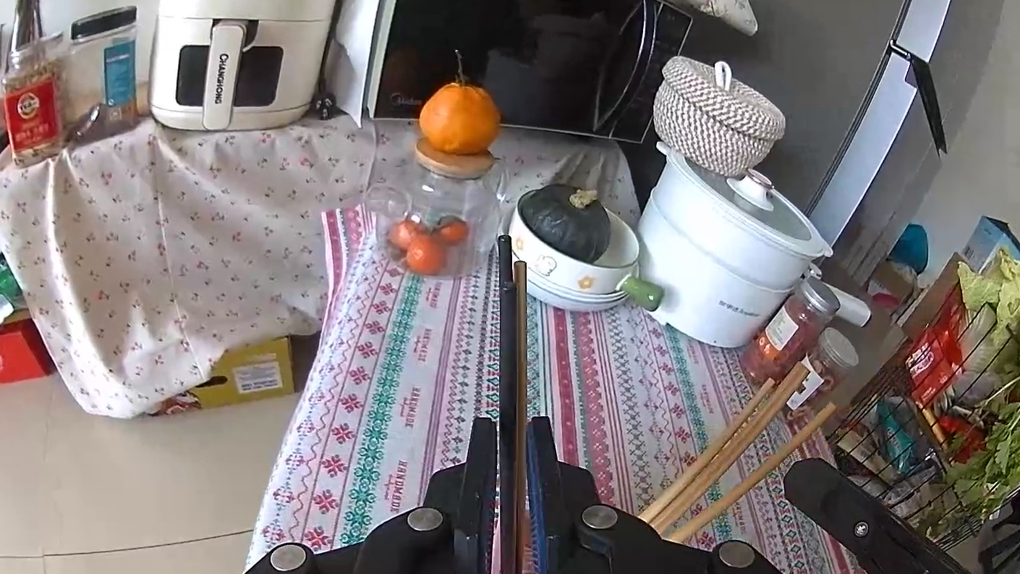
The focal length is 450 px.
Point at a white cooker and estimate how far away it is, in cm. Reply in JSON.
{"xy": [728, 249], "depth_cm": 43.4}
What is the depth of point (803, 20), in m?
0.513
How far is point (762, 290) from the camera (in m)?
0.449
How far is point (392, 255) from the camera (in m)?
0.474
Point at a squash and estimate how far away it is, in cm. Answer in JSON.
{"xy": [567, 216], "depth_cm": 45.2}
